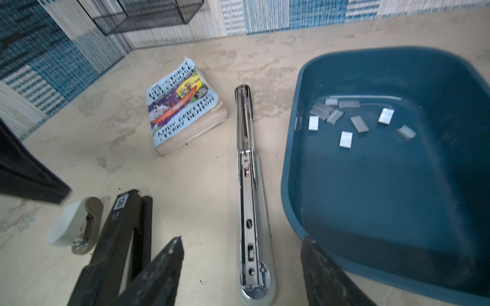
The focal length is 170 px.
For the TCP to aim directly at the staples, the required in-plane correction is 0.159 meters to the right and 0.014 meters up.
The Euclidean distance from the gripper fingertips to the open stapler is 0.081 meters.
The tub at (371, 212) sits 0.152 meters from the gripper's fingertips.
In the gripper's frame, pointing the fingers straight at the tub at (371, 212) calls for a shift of 0.131 meters to the right and 0.041 meters down.
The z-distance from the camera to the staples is 0.230 meters.
